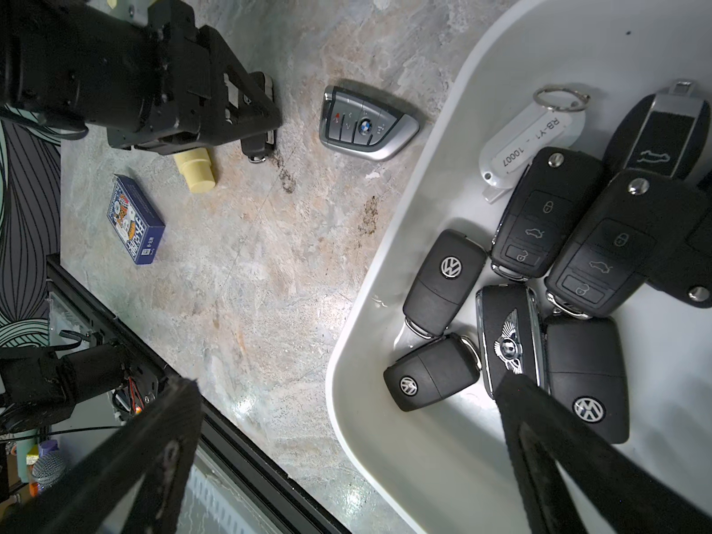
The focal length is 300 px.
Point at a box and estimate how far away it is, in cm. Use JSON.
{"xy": [139, 227], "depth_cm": 35.8}
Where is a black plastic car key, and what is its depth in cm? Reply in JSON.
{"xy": [587, 379], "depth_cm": 15.8}
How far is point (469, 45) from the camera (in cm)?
19.5
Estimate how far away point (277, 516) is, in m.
0.290
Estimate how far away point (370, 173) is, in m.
0.230
